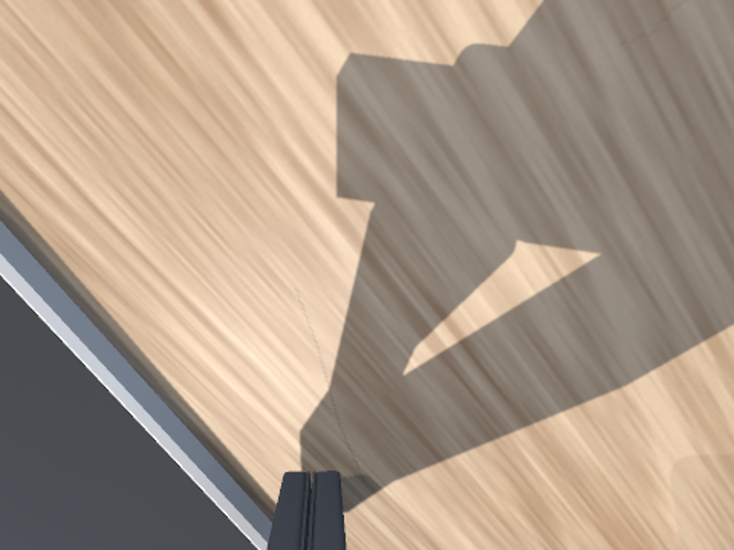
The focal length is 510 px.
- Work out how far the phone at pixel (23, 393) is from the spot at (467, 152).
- 4.0 inches
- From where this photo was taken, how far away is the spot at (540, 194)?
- 3.2 inches
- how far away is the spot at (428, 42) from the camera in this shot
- 2.9 inches
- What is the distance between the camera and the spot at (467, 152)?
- 3.2 inches
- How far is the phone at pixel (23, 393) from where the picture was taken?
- 4.2 inches
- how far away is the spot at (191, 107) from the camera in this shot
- 3.2 inches
